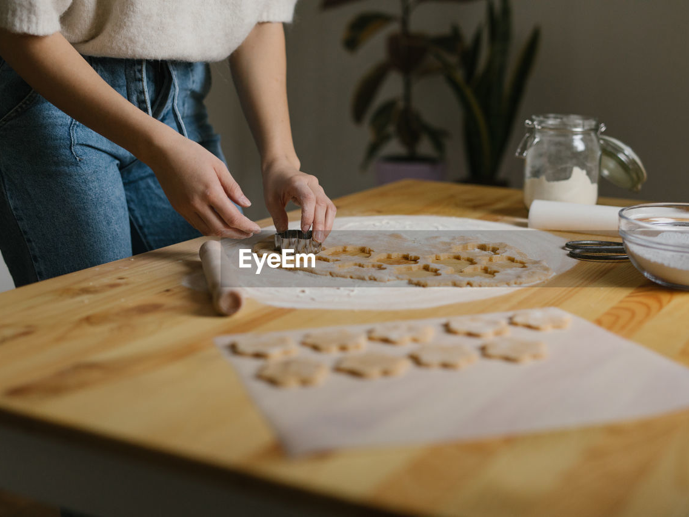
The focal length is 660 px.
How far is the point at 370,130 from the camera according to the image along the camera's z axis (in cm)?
307

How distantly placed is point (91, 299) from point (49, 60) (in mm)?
333

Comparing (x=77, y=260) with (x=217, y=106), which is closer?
(x=77, y=260)

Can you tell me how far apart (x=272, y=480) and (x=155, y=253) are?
0.61 metres

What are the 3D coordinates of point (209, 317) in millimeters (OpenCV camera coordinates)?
(-141, 62, 689)

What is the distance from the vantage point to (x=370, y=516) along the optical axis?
0.38 m

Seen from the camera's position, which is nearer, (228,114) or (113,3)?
(113,3)

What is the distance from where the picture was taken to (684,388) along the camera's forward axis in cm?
53

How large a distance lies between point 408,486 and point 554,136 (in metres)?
0.98

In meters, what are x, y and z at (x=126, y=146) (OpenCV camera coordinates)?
(-0.30, -0.15, 0.89)

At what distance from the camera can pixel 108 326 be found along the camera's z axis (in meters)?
0.66

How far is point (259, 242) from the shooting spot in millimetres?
996

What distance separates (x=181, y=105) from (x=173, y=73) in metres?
0.08

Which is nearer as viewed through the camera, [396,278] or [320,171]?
[396,278]

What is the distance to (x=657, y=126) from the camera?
7.98ft

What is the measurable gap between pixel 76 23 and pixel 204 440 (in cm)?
73

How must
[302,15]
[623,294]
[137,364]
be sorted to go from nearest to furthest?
[137,364] → [623,294] → [302,15]

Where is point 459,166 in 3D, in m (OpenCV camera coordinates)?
(0.50, -0.40, 2.90)

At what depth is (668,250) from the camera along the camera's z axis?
771 millimetres

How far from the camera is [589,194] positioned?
4.06 ft

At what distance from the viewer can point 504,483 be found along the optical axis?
39cm

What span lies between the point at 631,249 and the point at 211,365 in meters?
0.54

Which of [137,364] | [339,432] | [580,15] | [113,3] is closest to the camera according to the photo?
[339,432]
